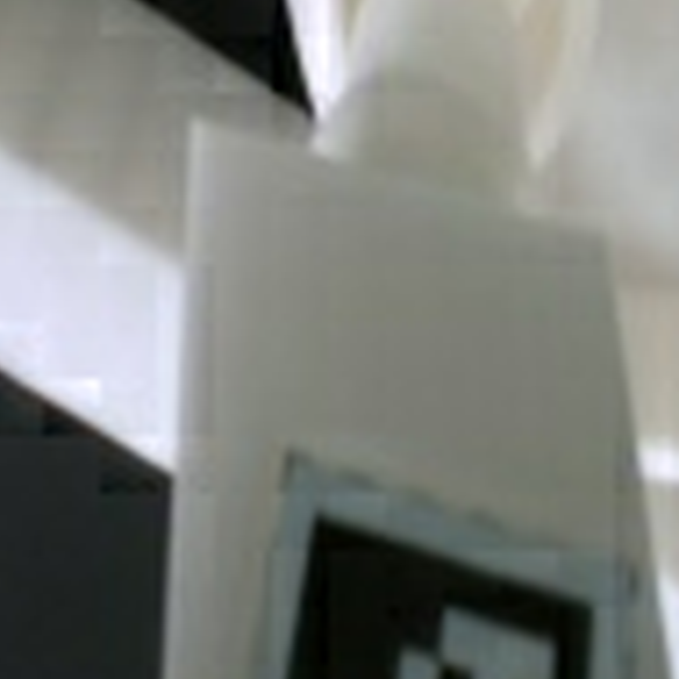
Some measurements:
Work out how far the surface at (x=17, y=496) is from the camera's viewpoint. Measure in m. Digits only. 0.204
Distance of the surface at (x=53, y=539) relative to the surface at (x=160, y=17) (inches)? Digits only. 2.7
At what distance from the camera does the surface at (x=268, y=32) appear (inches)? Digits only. 6.5
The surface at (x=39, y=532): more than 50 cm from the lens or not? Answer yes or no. No.
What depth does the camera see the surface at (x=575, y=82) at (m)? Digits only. 0.133
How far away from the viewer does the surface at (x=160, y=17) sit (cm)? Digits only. 16.6
